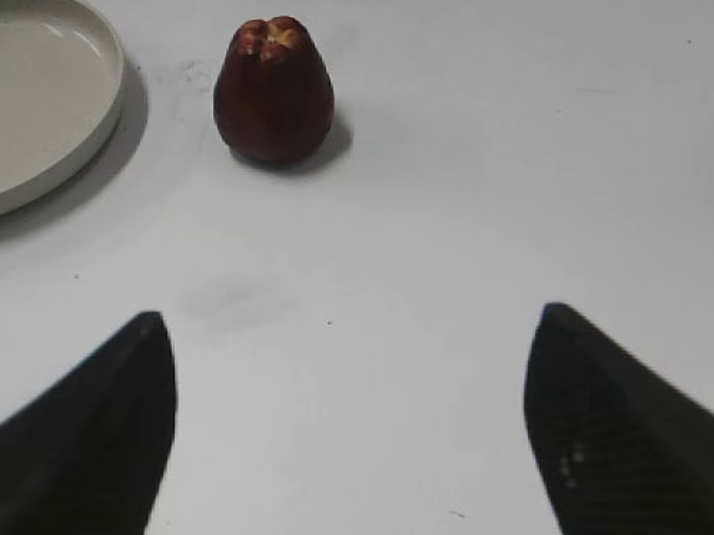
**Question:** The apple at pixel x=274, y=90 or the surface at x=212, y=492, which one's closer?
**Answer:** surface at x=212, y=492

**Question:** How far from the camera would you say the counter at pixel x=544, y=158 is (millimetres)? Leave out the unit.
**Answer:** 412

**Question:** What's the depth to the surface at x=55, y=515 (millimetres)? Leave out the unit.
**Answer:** 72

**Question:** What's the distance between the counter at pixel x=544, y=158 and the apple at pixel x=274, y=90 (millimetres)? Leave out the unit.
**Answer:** 163

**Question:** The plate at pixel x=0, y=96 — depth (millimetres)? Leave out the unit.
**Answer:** 458

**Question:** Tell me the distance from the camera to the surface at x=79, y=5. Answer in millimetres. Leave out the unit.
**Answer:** 471

